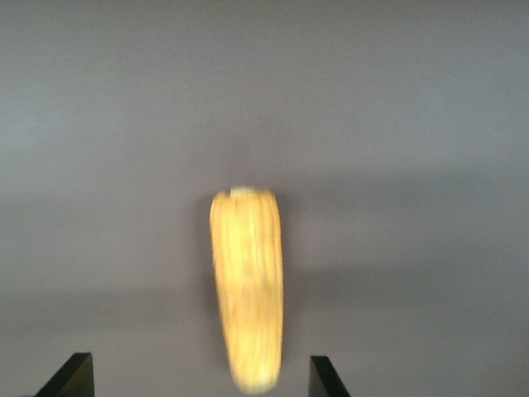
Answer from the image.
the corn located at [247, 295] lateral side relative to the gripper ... Right.
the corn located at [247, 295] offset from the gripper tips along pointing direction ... 98 mm.
